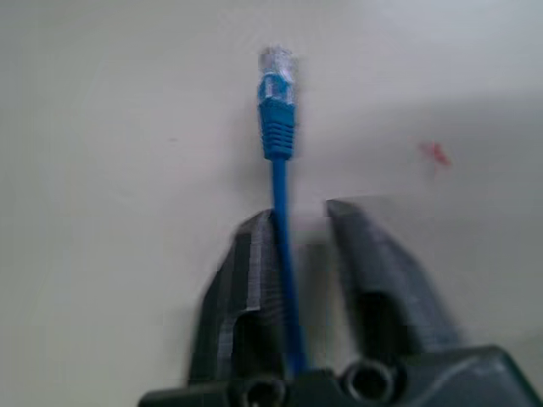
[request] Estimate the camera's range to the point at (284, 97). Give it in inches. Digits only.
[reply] 4.4
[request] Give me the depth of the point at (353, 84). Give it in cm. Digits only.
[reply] 11.8
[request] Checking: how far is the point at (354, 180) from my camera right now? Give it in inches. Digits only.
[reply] 4.3
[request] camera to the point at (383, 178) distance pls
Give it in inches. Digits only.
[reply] 4.2
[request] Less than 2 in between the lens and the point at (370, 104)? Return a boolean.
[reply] false
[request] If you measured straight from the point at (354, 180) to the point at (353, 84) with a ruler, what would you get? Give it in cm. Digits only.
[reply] 3.6
